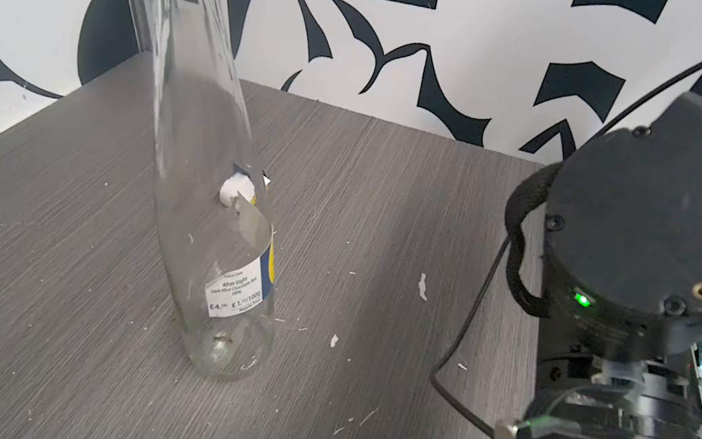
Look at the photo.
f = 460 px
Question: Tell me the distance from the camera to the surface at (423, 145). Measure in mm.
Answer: 662 mm.

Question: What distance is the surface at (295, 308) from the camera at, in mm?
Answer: 422 mm.

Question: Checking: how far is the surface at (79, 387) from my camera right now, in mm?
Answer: 339 mm.

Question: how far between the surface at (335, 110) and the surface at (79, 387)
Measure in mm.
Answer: 497 mm.

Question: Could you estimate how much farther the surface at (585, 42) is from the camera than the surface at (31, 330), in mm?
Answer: 254 mm.

